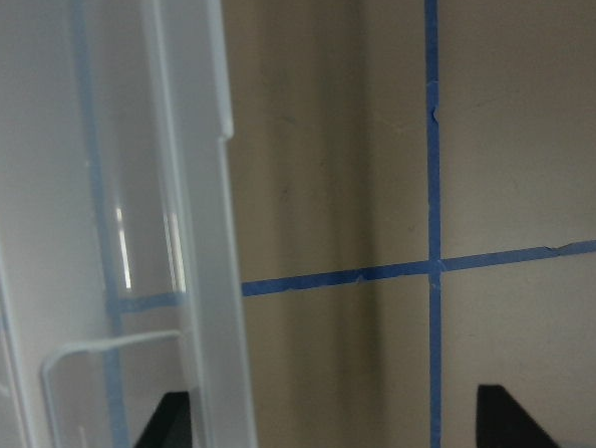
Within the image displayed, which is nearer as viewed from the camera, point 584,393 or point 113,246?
point 113,246

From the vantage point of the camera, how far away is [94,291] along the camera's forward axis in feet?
0.98

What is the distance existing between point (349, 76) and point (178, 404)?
0.824 feet

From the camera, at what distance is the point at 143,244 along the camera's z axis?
0.30 meters

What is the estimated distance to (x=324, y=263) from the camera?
13.18 inches

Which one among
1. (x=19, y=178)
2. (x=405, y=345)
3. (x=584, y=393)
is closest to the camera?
(x=19, y=178)

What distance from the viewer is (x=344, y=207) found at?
333mm

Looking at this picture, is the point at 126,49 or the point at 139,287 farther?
the point at 139,287

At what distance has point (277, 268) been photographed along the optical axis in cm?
32.7

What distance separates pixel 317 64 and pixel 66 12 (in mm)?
155

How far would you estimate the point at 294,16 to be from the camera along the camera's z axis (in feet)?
1.00

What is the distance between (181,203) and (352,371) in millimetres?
178

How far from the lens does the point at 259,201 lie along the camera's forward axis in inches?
12.47

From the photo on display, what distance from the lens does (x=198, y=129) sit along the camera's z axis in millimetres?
300

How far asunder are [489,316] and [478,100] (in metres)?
0.17

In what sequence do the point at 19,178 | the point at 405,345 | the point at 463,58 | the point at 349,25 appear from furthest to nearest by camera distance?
the point at 405,345 → the point at 463,58 → the point at 349,25 → the point at 19,178

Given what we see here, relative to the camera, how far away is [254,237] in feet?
1.05

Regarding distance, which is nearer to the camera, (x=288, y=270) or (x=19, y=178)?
(x=19, y=178)

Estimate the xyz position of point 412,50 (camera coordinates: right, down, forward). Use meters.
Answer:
(0.081, -0.121, 0.329)

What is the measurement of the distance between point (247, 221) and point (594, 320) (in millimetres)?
317

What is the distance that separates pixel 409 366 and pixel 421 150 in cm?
16.7

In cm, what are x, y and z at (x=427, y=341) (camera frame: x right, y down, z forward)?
(10.2, 9.2, 36.5)

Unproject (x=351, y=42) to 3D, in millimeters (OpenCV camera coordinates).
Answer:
(36, -123, 317)
